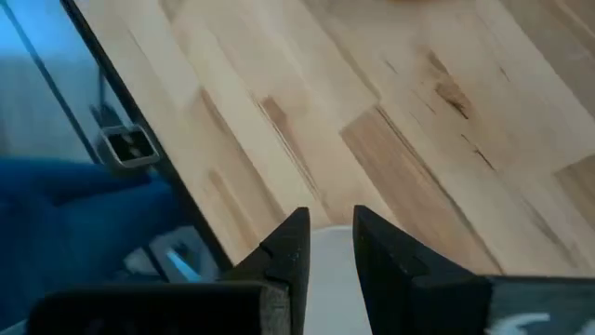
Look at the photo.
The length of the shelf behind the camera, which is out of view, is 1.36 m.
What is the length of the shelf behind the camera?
1.36 m
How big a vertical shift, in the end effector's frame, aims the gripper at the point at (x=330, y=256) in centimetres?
11.4 cm down.
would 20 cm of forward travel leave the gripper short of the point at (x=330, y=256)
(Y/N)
N
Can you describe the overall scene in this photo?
The camera looks down at a light wooden surface made of joined strips in different shades of brown. Dark gripper fingers reach in from the bottom, with a pale object partly visible between them. Past the dark edge of the surface, on the left, there is a blurry area with something blue.
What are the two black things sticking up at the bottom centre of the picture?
The gripper's fingers.
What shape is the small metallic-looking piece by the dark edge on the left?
It is roughly rectangular with rounded corners.
